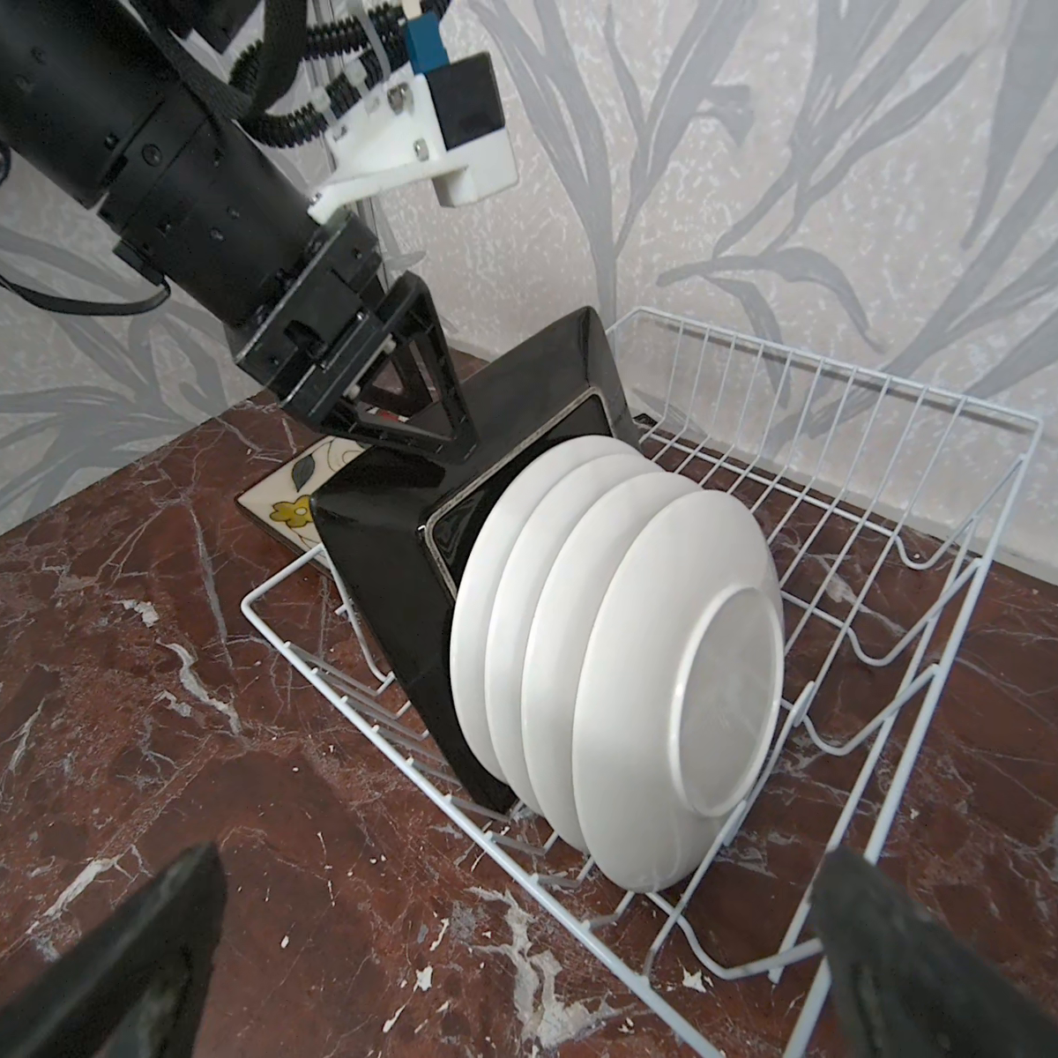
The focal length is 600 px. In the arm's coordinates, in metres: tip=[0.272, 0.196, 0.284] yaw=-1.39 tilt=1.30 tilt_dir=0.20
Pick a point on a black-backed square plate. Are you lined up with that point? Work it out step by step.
Black-backed square plate: pixel (400, 567)
Where the gripper would land, going straight down: below the picture
Error right in the picture ≈ -0.056 m
Error up in the picture ≈ 0.161 m
Picture right, in the arm's axes = (cos(yaw), sin(yaw)) = (cos(-1.39), sin(-1.39)) = (0.180, -0.984)
Picture up, in the arm's axes = (-sin(yaw), cos(yaw)) = (0.984, 0.180)
Move = error right × picture right + error up × picture up = -0.056 × (0.180, -0.984) + 0.161 × (0.984, 0.180) = (0.148, 0.084) m
Goal = tip + move = (0.272, 0.196) + (0.148, 0.084) = (0.420, 0.280) m
Distance to move = √(0.148² + 0.084²) = 0.170 m
Lined up (within 0.02 m)? 0.170 ≥ 0.02, so no
